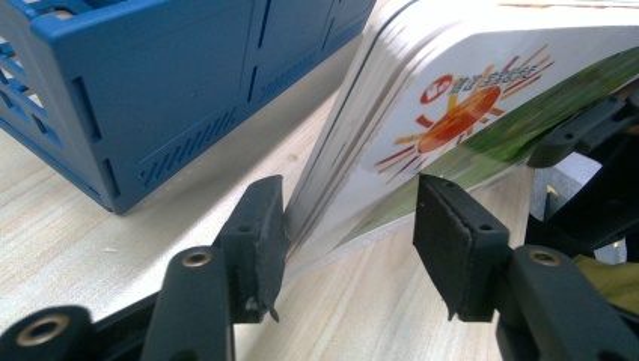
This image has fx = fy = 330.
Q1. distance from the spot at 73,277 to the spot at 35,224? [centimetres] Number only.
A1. 3

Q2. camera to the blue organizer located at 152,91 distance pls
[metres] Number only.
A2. 0.11

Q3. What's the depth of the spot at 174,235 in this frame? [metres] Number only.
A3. 0.14

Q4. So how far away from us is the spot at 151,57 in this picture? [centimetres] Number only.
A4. 10

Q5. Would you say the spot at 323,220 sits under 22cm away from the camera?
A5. yes

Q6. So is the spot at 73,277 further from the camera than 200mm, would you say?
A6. no

